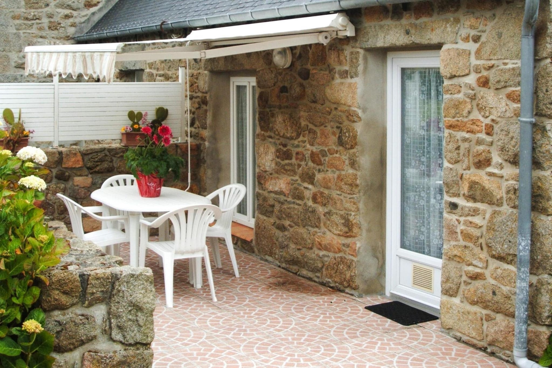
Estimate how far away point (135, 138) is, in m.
9.47
